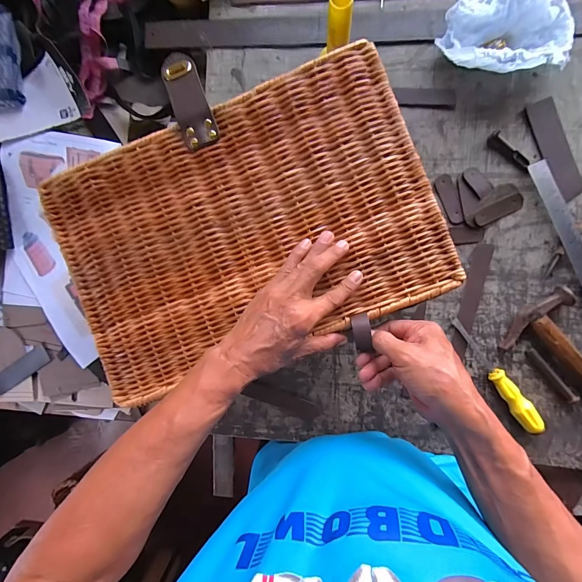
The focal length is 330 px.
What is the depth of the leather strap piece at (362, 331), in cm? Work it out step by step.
Edges: (360, 313), (366, 353)
True size ≈ 4.3 cm
Apparent size = sqrt((366 - 360)^2 + (353 - 313)^2) = 40 px
Distance = focal length * true size / apparent size = 330 * 4.3 / 40 = 35.5 cm
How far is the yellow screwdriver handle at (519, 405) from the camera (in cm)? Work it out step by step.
Edges: (490, 371), (542, 433)
True size ≈ 12.0 cm
Apparent size = sqrt((542 - 490)^2 + (433 - 371)^2) = 81 px
Distance = focal length * true size / apparent size = 330 * 12.0 / 81 = 48.9 cm
